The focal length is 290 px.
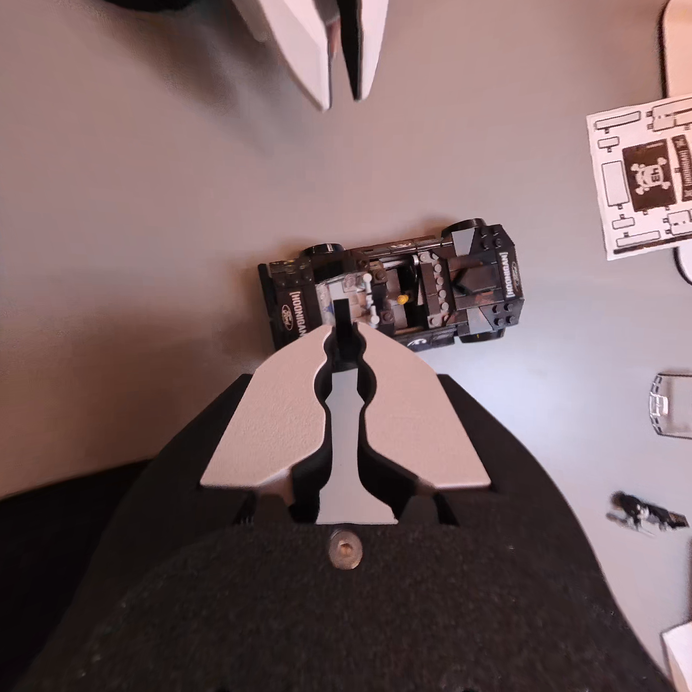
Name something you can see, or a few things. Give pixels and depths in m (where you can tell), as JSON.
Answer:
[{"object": "half-built black brick car", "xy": [389, 290]}, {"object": "thin black plastic strip", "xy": [342, 329], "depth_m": 0.145}]

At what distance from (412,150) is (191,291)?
17.9cm

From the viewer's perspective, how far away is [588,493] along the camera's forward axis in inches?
8.73

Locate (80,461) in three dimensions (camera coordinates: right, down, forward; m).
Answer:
(-0.170, 0.074, 0.185)

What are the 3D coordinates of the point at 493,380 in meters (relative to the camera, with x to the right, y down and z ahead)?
(0.108, 0.025, 0.213)

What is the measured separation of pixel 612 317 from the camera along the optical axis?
8.69 inches

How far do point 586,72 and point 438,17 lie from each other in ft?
0.384

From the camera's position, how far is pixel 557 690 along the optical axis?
36mm

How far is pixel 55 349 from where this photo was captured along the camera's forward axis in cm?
18.3

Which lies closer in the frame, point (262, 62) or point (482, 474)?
point (482, 474)

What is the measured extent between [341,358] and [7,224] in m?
0.223

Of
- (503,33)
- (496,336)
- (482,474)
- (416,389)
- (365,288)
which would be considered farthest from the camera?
(503,33)

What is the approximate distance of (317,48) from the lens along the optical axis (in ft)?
0.385

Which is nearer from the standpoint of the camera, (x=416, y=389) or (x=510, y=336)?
(x=416, y=389)

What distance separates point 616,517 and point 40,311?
0.430 meters

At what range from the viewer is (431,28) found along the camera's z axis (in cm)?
20.2

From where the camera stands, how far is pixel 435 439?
0.241ft

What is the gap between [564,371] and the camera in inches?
8.57
